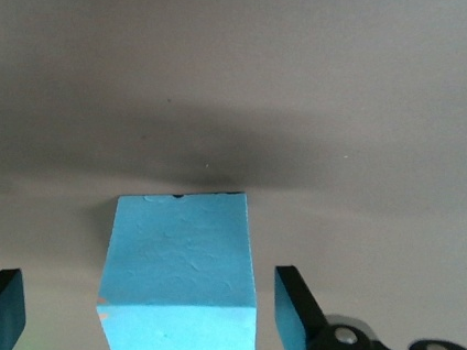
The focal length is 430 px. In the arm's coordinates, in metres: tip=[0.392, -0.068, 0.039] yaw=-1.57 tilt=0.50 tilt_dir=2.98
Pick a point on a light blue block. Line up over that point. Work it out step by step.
Light blue block: at (178, 282)
Where the gripper would land: (163, 186)
Error right in the picture ~ 0.010 m
Error up in the picture ~ -0.009 m
Picture right, in the arm's axes = (cos(yaw), sin(yaw)) = (cos(-1.57), sin(-1.57)) = (0.001, -1.000)
Picture up, in the arm's axes = (-sin(yaw), cos(yaw)) = (1.000, 0.001)
Move = error right * picture right + error up * picture up = 0.010 * (0.001, -1.000) + (-0.009) * (1.000, 0.001) = (-0.009, -0.010) m
Goal = tip + move = (0.392, -0.068) + (-0.009, -0.010) = (0.383, -0.078) m
Length of the move = sqrt((-0.009)**2 + (-0.010)**2) = 0.013 m
Lined up already (within 0.02 m)? 0.013 < 0.02, so yes
